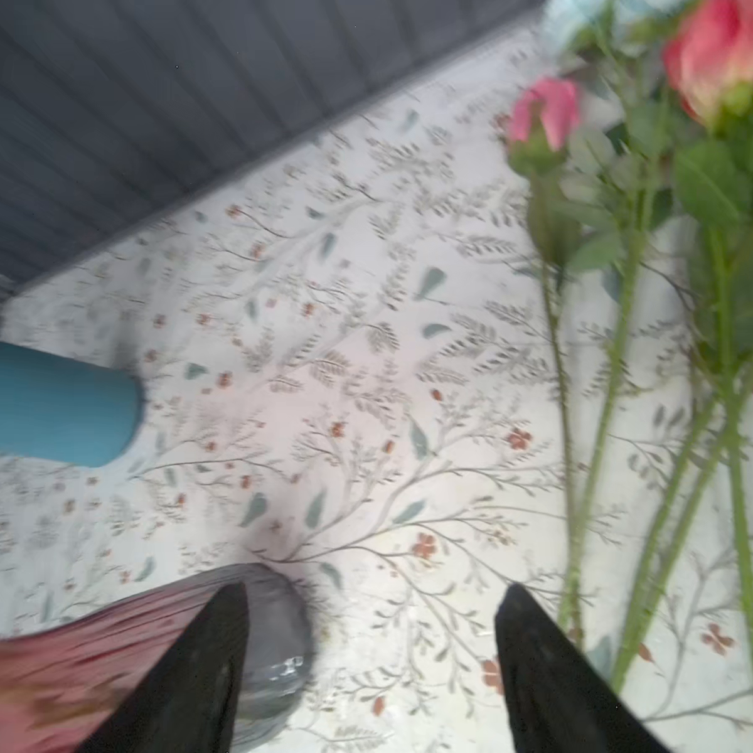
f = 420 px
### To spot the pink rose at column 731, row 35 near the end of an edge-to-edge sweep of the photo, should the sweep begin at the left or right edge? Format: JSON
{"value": "left"}

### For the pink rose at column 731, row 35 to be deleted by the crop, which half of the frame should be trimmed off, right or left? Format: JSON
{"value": "right"}

